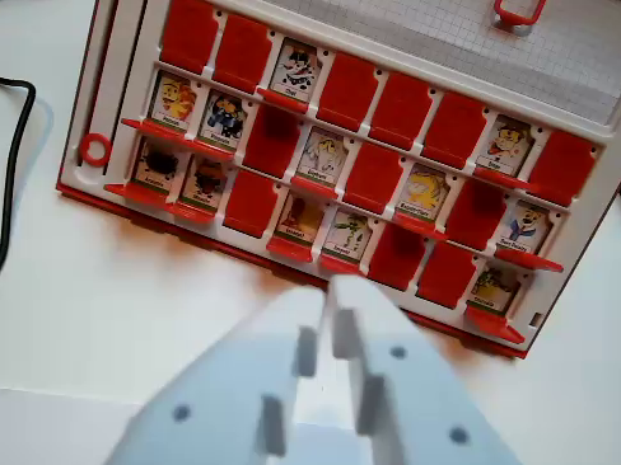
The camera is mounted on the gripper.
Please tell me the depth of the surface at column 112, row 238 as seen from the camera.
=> Around 26.4 cm.
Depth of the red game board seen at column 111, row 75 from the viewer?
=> It's 24.9 cm away.
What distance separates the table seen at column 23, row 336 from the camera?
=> 22.2 cm, roughly.
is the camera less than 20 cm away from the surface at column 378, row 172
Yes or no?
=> No
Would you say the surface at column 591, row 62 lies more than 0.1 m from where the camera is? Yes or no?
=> Yes
